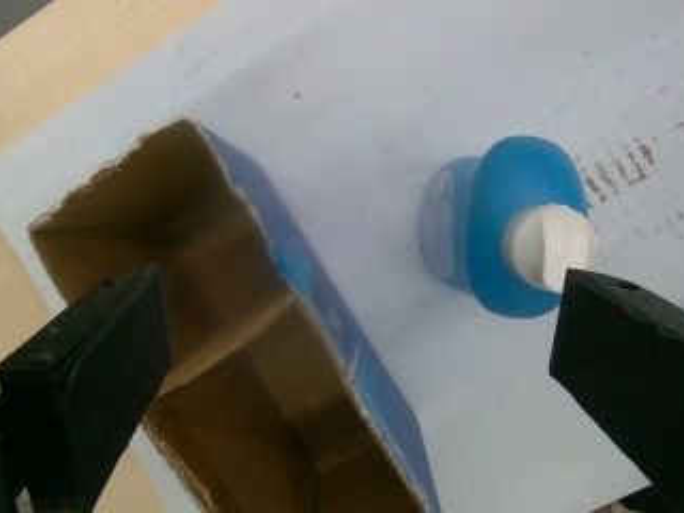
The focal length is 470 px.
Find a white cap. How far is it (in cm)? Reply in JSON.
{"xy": [550, 236], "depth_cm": 16.3}
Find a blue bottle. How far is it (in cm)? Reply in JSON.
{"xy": [505, 229], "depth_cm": 18.6}
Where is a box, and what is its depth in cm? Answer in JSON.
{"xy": [283, 426], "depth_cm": 36.1}
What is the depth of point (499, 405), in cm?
37.5
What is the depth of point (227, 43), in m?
0.36
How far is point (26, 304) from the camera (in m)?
0.40
